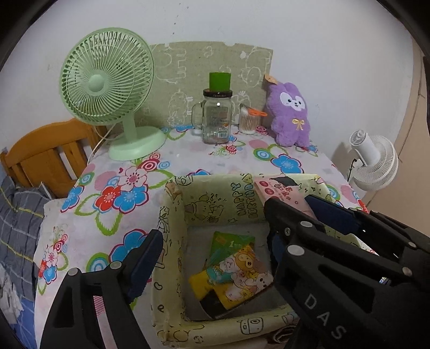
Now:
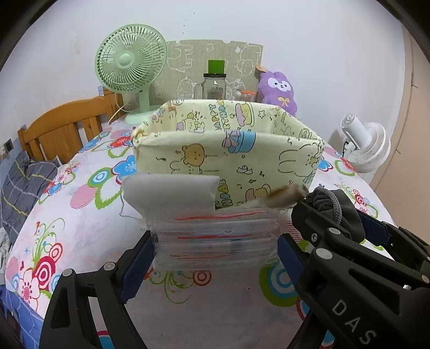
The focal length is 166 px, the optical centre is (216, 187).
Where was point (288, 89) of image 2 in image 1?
[302, 107]
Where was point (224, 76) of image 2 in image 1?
[229, 95]
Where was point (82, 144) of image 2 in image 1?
[66, 169]
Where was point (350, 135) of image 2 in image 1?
[359, 153]
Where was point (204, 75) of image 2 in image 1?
[205, 93]
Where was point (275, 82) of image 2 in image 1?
[289, 99]
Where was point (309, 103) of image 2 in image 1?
[319, 117]
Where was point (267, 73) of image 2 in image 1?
[278, 85]
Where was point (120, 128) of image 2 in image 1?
[104, 169]
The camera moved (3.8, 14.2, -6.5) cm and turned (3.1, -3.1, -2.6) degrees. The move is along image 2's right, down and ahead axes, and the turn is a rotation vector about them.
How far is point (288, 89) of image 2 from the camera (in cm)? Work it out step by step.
Match in image 1: (302, 107)
Lens distortion: too large to triangulate
Depth ~ 47.3 cm
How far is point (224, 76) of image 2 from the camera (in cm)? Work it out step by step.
Match in image 1: (229, 95)
Lens distortion: too large to triangulate
Depth ~ 41.9 cm
